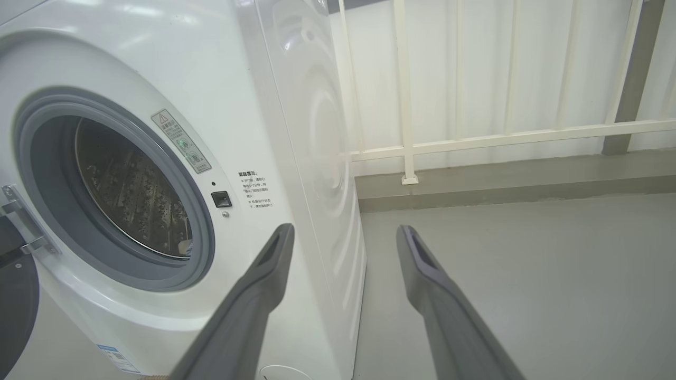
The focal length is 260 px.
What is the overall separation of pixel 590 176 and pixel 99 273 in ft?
5.10

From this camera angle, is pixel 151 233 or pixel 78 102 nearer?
pixel 78 102

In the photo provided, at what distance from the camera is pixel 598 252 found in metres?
0.73

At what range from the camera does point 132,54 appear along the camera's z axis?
0.809ft

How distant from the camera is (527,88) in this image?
102.9 cm

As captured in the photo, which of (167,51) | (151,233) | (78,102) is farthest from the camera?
(151,233)

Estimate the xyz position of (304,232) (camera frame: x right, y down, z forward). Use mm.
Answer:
(-42, 29, 339)

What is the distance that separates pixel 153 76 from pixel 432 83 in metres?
1.11

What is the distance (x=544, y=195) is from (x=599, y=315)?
57.9 centimetres

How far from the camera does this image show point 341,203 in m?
0.57

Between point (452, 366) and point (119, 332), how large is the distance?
2.294 ft

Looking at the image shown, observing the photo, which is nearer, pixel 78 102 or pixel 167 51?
pixel 167 51

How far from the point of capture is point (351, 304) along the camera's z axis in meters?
0.59

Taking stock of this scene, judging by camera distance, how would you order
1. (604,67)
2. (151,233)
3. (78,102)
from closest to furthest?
(78,102)
(151,233)
(604,67)

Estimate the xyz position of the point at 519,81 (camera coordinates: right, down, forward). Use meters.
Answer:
(0.740, -0.524, 1.024)

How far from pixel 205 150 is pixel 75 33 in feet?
0.53

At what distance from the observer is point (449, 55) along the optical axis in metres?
1.04

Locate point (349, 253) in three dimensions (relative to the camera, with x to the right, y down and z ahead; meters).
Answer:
(0.030, 0.102, 0.613)

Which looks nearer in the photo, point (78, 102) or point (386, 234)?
point (78, 102)

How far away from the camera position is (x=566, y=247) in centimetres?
77.7

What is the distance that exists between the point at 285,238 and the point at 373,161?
1.27m

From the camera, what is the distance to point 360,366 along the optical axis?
0.58m

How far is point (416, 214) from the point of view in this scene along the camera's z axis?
43.73 inches
